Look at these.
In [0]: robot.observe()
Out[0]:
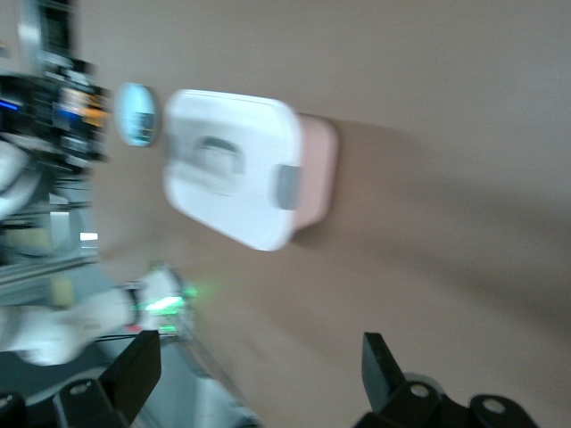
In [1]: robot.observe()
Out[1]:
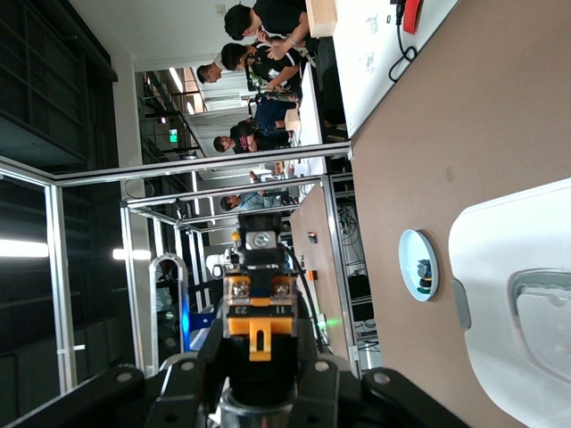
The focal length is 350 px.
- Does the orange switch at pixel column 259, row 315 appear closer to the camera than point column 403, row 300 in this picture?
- yes
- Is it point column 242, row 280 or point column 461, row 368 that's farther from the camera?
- point column 461, row 368
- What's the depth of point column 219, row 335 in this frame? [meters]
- 0.141 m
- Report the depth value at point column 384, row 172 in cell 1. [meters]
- 1.086 m
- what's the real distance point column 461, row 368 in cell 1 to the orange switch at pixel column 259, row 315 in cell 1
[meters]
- 0.797 m
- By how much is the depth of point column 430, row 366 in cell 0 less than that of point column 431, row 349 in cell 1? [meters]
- 0.339 m
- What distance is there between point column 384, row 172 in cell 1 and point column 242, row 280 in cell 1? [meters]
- 1.006 m
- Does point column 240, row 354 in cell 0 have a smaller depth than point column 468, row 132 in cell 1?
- no
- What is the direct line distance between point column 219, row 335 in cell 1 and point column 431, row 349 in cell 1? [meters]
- 0.913 m
